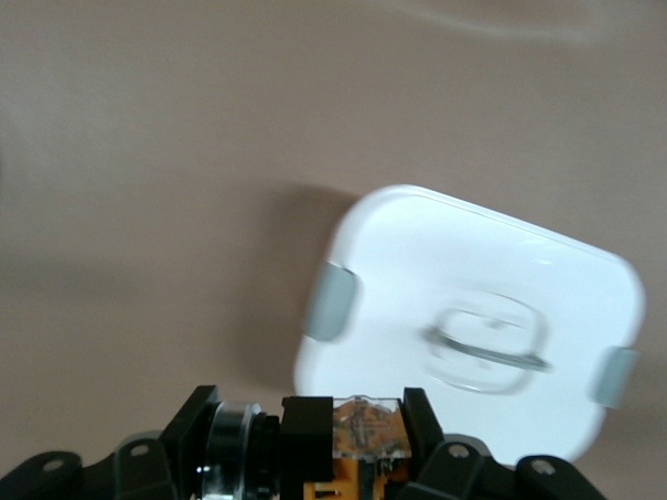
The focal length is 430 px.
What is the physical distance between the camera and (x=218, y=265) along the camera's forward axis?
1.634 ft

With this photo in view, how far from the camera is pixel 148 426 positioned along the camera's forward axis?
20.09 inches

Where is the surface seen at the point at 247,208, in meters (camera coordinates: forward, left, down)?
(0.494, 0.099, -0.048)

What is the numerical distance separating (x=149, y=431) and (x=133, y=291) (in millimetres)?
173

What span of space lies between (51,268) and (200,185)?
184 millimetres

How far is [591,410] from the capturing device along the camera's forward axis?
44.2cm

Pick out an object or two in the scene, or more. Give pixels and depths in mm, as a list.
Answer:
- switch (344, 455): 120 mm

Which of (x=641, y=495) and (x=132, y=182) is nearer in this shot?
(x=132, y=182)

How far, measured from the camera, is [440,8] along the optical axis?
0.50 m

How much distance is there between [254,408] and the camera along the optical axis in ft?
0.46

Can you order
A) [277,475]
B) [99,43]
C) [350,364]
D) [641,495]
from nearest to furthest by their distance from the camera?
[277,475], [350,364], [99,43], [641,495]

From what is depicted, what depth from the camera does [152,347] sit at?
49.8 cm

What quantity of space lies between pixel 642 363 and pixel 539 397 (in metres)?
0.34

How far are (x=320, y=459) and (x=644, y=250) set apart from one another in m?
0.67

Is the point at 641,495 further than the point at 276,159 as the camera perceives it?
Yes

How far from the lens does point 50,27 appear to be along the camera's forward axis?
0.43 m

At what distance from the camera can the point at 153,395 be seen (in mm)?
506

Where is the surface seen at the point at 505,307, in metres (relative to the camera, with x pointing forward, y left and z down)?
(0.405, -0.164, 0.055)
